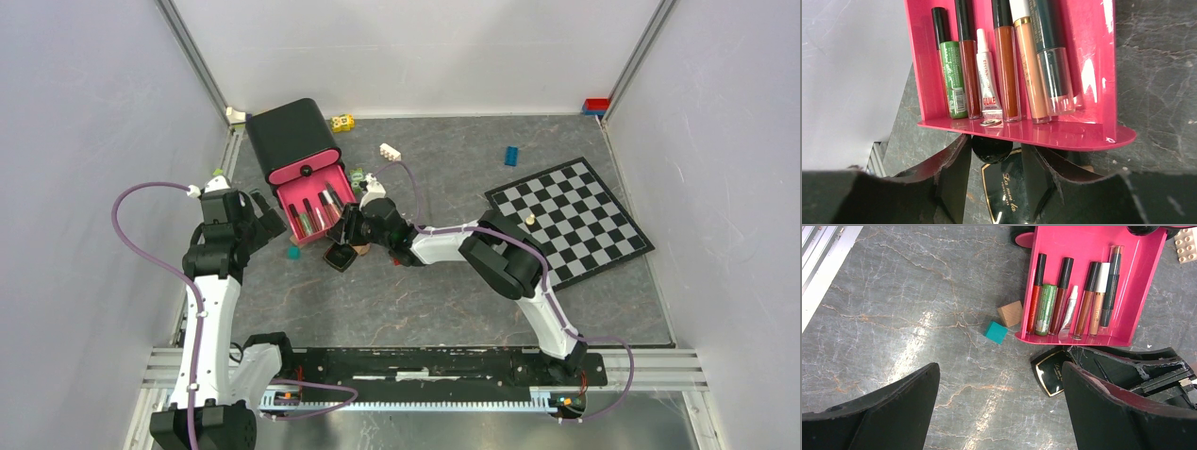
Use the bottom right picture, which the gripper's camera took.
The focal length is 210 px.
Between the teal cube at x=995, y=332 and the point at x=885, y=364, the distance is 159 millimetres.
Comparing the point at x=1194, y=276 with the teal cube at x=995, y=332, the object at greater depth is the point at x=1194, y=276.
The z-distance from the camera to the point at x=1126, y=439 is 71 millimetres.
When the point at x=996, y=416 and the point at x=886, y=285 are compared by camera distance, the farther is the point at x=996, y=416.
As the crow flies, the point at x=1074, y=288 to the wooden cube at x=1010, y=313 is 92 millimetres.
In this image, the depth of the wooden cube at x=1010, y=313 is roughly 300 millimetres.
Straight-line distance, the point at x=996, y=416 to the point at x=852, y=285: 275 millimetres.
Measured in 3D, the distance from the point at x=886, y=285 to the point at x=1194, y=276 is 553 millimetres.
